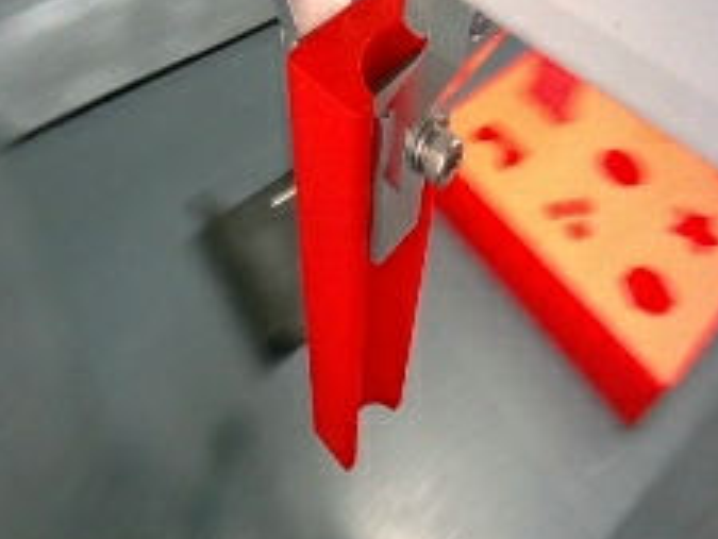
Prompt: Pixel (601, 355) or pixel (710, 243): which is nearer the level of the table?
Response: pixel (601, 355)

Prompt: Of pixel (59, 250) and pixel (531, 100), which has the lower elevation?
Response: pixel (59, 250)

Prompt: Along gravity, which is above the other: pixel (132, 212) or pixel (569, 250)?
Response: pixel (569, 250)

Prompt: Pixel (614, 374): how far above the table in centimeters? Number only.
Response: 2.5

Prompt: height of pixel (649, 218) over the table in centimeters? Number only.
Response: 4.9

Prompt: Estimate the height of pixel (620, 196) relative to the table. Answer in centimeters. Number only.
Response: 4.9

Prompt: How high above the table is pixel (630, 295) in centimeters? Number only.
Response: 5.0

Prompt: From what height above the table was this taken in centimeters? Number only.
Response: 33.1

